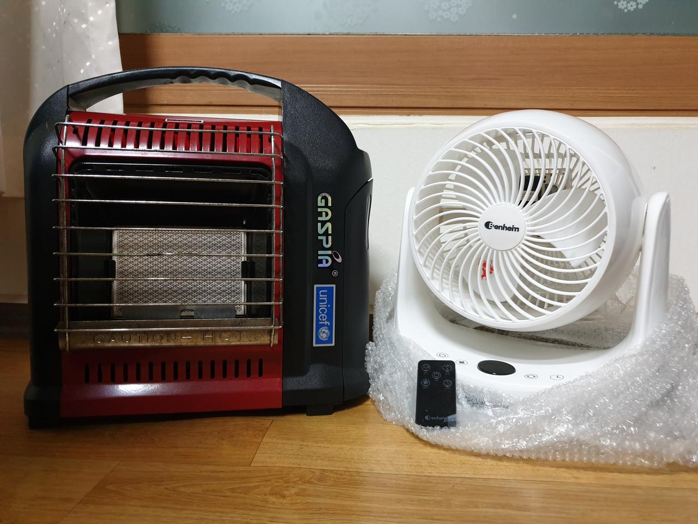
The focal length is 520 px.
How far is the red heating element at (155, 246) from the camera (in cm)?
52.9
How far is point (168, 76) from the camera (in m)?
0.56
